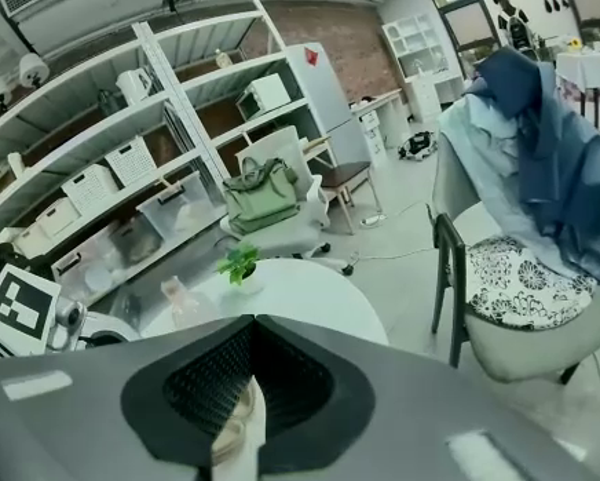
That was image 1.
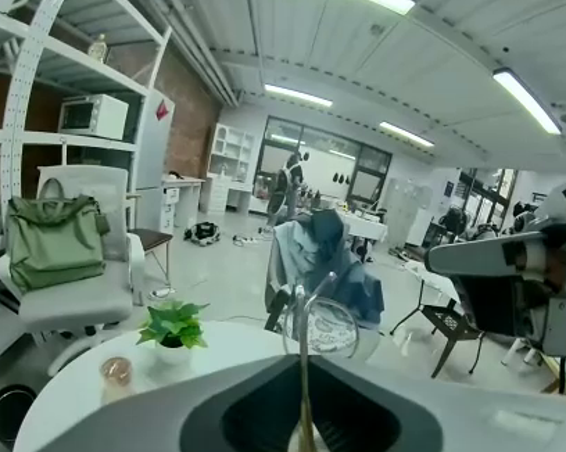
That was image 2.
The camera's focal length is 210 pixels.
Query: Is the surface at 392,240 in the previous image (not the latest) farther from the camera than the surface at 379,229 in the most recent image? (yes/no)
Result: No.
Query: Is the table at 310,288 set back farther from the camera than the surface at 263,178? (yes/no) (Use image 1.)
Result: No.
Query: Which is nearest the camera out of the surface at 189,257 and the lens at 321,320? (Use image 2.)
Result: lens at 321,320
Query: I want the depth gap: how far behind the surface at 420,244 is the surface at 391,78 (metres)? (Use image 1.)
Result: 1.86
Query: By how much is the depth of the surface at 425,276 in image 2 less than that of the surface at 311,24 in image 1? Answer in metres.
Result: 0.79
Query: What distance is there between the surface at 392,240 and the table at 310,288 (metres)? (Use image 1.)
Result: 1.13
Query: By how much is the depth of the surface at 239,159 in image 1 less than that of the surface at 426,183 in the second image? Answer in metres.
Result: 3.03
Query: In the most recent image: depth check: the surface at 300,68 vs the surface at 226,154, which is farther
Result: surface at 226,154
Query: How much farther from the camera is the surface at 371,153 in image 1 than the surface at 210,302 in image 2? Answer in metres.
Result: 0.78
